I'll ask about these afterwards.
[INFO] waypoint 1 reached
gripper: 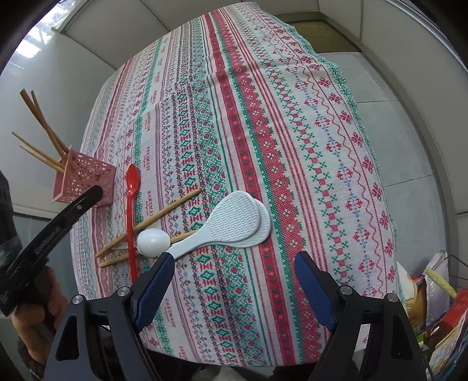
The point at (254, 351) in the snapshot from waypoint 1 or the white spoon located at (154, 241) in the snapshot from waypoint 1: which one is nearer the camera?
The point at (254, 351) in the snapshot from waypoint 1.
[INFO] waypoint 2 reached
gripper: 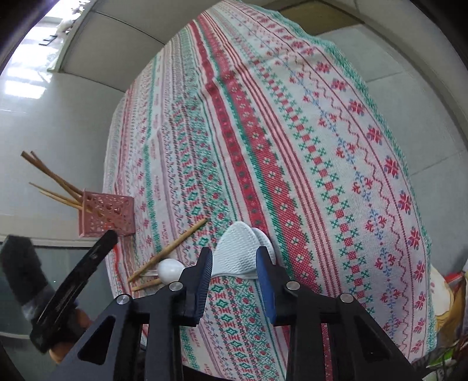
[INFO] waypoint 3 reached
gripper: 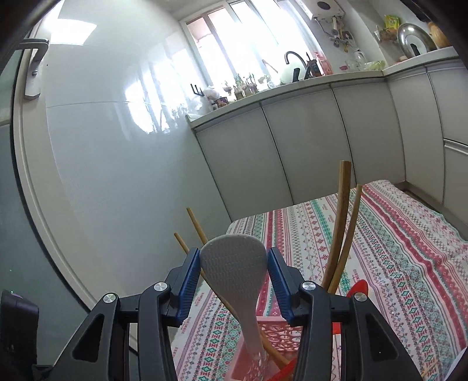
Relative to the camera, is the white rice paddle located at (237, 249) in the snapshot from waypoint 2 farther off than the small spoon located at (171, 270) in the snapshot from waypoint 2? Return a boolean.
False
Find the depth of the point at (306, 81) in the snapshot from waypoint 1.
6.7 inches.
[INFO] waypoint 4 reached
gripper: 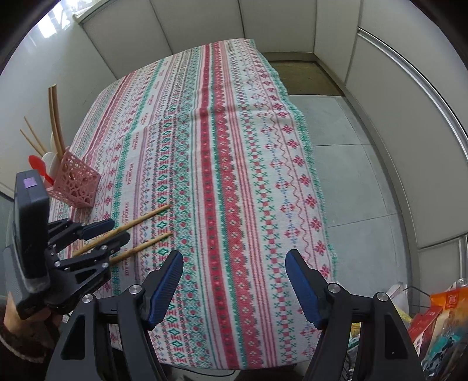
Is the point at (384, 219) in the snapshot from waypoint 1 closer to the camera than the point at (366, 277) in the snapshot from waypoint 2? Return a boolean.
False
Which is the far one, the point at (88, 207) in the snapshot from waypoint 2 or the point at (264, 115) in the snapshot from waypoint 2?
The point at (88, 207) in the snapshot from waypoint 2.
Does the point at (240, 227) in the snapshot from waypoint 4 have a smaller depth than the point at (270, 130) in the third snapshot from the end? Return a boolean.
False
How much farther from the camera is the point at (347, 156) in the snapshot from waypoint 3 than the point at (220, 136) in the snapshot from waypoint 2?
25.0 inches.
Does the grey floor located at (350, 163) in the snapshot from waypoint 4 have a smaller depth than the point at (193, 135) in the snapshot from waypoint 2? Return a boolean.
False
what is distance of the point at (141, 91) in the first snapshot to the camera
11.6 inches.
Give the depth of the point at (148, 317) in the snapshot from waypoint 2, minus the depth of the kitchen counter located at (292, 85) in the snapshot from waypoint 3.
-26.3 inches.
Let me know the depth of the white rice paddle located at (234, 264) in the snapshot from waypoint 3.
4.6 inches.
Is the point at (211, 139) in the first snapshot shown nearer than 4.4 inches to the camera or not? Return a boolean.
False
